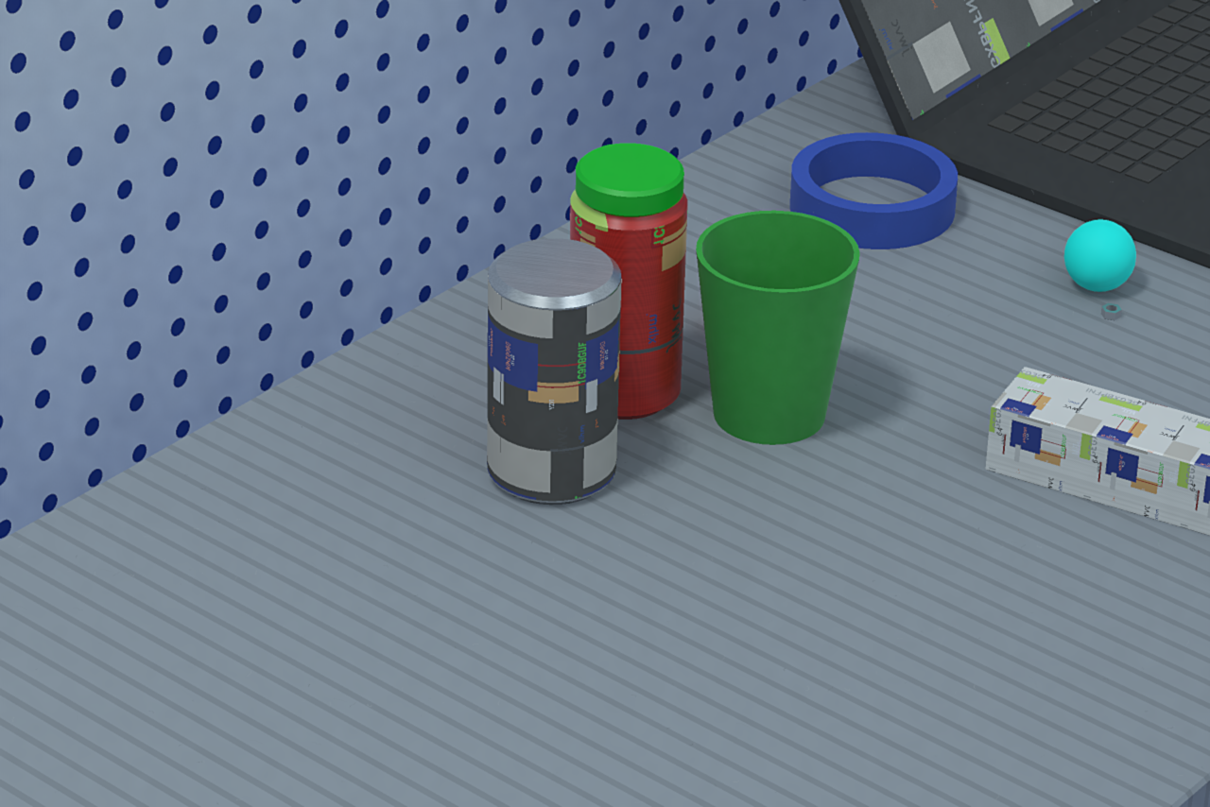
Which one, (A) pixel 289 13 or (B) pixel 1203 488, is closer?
(B) pixel 1203 488

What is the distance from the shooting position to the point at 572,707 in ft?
5.67

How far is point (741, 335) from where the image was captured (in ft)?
6.17

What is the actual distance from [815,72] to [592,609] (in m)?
0.92

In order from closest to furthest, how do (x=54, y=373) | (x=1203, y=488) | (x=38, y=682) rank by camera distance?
(x=38, y=682) → (x=1203, y=488) → (x=54, y=373)

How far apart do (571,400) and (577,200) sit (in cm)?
11.7

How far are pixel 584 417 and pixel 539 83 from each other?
58.3 centimetres

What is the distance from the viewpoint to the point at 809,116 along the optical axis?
2230 millimetres

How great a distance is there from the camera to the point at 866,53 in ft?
7.13

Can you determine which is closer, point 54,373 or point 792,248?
point 792,248

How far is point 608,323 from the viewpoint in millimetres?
1824

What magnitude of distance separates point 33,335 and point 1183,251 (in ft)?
2.14

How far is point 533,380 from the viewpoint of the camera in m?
1.83

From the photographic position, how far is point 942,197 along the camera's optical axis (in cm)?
209.8

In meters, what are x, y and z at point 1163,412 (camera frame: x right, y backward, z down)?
(0.284, -1.881, 0.005)

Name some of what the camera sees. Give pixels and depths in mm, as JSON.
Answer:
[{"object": "cup", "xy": [774, 320], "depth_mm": 1869}, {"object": "ball", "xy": [1099, 255], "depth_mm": 2035}]

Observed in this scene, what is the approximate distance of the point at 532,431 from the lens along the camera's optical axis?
1843mm

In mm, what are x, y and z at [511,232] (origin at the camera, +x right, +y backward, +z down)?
(-61, -2419, -112)
